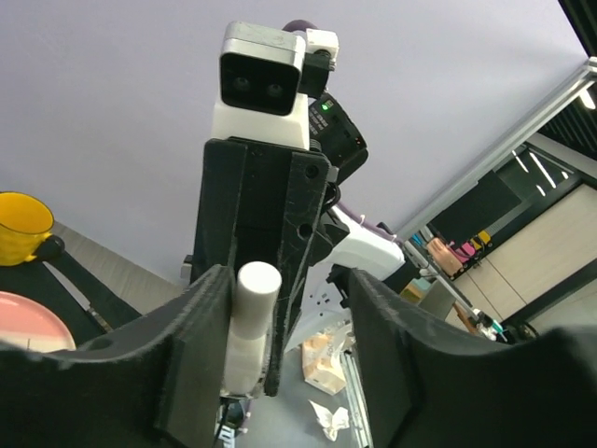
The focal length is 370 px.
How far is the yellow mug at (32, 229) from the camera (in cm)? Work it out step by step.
True size: about 10.1 cm
Endpoints: (32, 197), (32, 259)
Size in pixels = 259 - 197 = 62 px
Depth = focal length * true size / size in pixels = 370 * 10.1 / 62 = 60.3 cm
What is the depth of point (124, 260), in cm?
76.8
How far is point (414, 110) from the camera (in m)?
0.743
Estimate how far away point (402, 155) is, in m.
0.794
